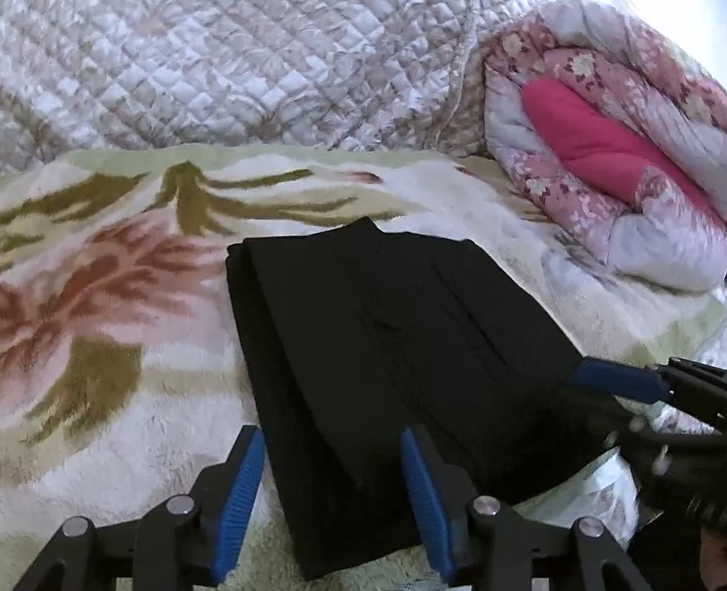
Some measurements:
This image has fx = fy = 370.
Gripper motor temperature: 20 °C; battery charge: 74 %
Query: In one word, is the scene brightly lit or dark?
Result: Bright
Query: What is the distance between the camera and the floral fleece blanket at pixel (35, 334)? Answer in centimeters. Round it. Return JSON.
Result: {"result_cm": 16}
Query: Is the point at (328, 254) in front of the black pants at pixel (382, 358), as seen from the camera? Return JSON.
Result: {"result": false}
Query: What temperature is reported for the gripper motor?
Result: 20 °C
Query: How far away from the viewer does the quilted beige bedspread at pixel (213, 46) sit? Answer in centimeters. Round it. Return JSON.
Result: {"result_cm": 38}
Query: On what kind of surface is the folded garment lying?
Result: It is lying on a soft blanket with a large floral pattern.
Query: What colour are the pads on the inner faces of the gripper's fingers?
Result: Blue
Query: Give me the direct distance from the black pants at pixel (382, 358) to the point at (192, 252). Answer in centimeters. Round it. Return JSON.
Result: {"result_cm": 17}
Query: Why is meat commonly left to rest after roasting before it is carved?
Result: Resting helps the meat retain its juices when it is cut.
